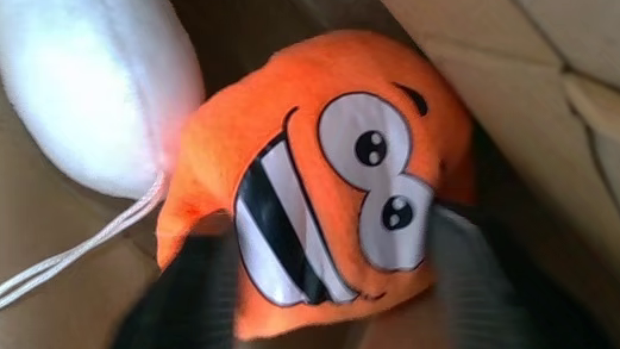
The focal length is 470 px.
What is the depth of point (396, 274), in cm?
9.8
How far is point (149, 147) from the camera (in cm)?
11.6
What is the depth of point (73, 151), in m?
0.117
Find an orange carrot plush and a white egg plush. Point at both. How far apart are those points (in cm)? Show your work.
Orange carrot plush: pixel (324, 204), depth ≈ 9.3 cm
White egg plush: pixel (81, 97), depth ≈ 11.3 cm
Offset in the image plane ≈ 6.2 cm
Depth offset = 11.3 - 9.3 = 2.0 cm
Straight-line distance = sqrt(offset in the image plane^2 + depth offset^2) = sqrt(6.2^2 + 2.0^2) = 6.5 cm
